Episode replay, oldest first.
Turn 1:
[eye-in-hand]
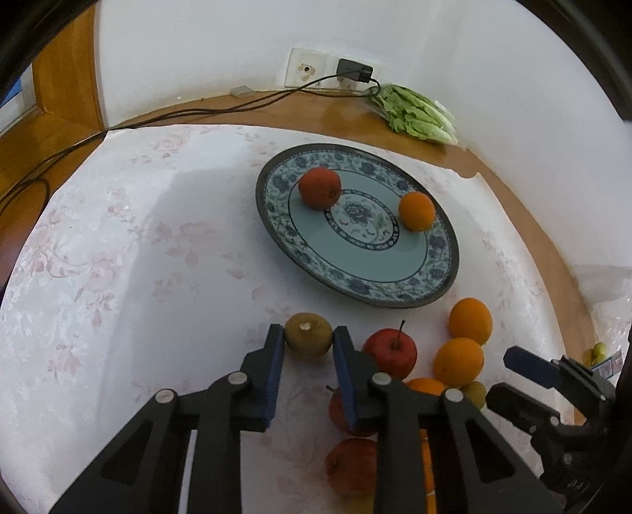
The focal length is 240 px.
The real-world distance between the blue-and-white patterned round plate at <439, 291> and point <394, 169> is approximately 14.4 centimeters.
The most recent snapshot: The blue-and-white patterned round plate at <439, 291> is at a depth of 15.2 centimeters.
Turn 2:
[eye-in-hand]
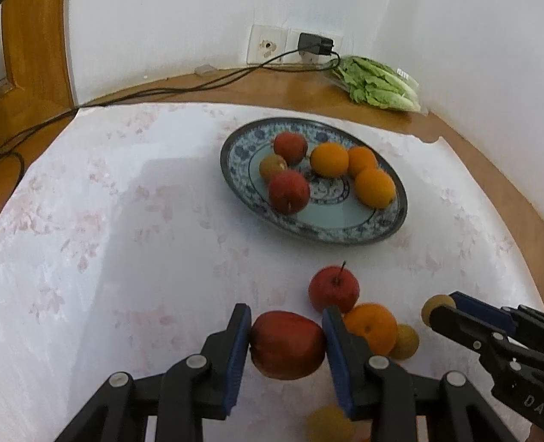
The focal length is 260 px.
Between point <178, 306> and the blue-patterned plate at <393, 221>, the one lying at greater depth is the blue-patterned plate at <393, 221>.
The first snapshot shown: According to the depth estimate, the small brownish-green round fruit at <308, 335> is 11.2 centimeters from the camera.
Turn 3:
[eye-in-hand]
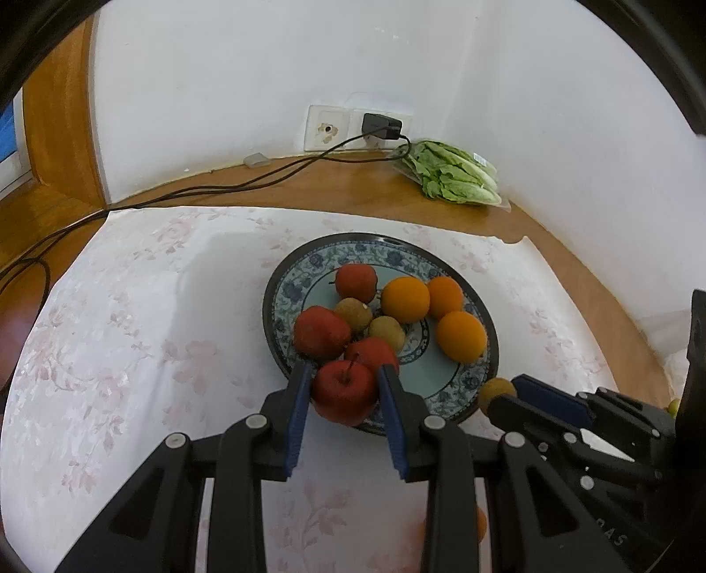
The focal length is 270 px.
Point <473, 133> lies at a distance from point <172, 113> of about 64.8 centimeters.
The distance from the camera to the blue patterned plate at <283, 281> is 18.9 centimeters.
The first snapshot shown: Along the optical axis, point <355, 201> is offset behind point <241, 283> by 5.9 centimeters.
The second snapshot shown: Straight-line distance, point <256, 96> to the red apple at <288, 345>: 37.1 centimeters.
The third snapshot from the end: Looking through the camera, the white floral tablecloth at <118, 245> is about 13.2 centimeters away.
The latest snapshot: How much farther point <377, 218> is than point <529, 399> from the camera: 19.1 centimeters.
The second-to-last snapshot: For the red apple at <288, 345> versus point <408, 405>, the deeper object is the red apple at <288, 345>.
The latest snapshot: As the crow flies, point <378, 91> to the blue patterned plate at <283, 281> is 46.2 centimeters.
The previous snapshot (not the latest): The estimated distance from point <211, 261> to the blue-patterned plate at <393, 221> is 15.2 centimeters.
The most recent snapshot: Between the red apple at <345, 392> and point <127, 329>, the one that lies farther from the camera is point <127, 329>.
